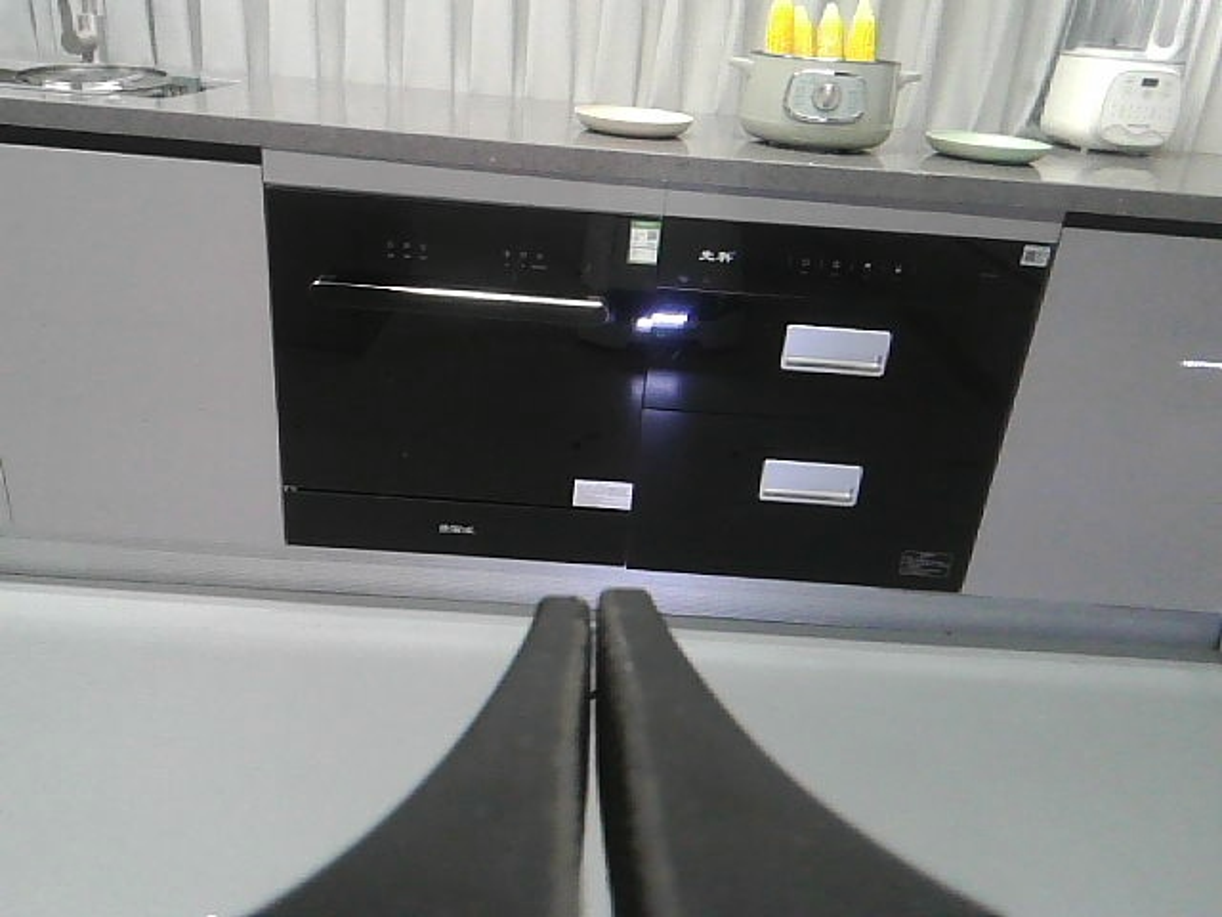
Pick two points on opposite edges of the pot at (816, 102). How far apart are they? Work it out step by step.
Real size ≈ 23.6 cm
Edges: (742, 97), (895, 108)
Size in pixels = √((895 − 742)² + (108 − 97)²) = 153 px
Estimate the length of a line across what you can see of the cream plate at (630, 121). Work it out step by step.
Real size ≈ 17.8 cm
Edges: (576, 116), (688, 127)
Size in pixels = √((688 − 576)² + (127 − 116)²) = 113 px
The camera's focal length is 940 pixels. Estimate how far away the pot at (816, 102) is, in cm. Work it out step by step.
Distance from the camera = focal length × real size / size in pixels = 940 × 23.6 / 153 = 145.0 cm
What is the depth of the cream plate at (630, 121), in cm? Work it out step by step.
Distance from the camera = focal length × real size / size in pixels = 940 × 17.8 / 113 = 148.1 cm
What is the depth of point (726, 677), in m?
1.574
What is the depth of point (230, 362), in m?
1.497
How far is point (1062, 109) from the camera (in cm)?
181.0
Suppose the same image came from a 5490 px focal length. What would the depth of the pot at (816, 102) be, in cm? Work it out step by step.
Distance from the camera = focal length × real size / size in pixels = 5490 × 23.6 / 153 = 846.8 cm
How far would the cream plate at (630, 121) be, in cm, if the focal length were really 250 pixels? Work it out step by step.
Distance from the camera = focal length × real size / size in pixels = 250 × 17.8 / 113 = 39.4 cm
